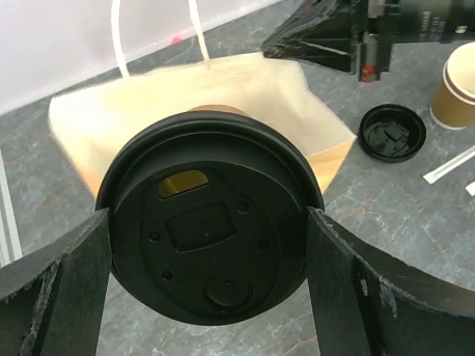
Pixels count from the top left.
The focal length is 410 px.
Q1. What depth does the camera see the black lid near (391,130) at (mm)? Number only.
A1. 594

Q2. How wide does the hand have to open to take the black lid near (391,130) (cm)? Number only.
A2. 8.9

